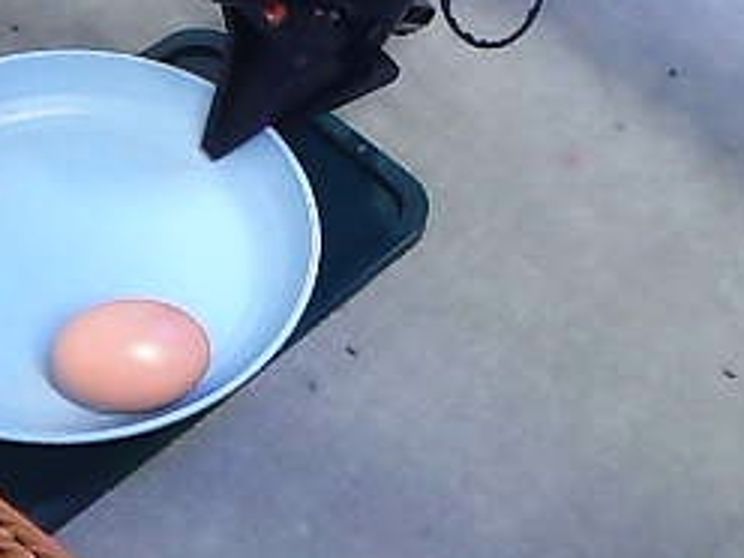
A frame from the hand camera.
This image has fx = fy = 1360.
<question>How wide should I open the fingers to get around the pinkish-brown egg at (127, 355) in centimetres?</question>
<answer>It's about 6 cm across.</answer>
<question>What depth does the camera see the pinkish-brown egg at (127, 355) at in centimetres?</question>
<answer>Estimated at 52 cm.</answer>
